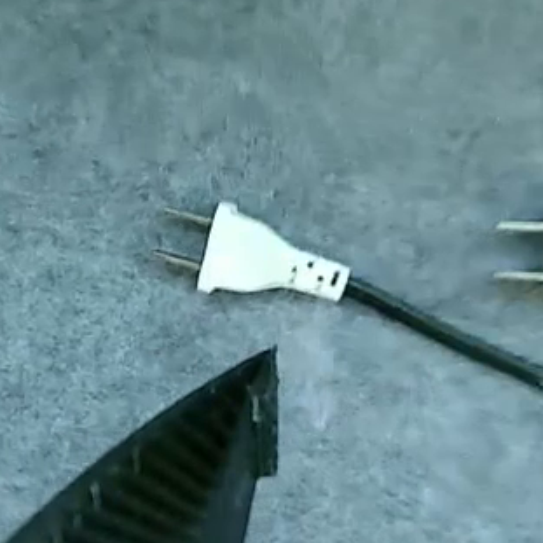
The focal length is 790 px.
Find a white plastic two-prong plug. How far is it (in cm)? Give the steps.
Position in the image: (247, 259)
Opposite edges: (251, 293), (255, 218)
Apparent span = sqrt((255 - 251)^2 + (293 - 218)^2) = 75 px
True span ≈ 2.0 cm
Distance from the camera = focal length * true span / apparent span = 790 * 2.0 / 75 = 21.1 cm
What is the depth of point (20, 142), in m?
0.220
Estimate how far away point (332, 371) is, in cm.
22.0
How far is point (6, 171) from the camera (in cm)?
22.2
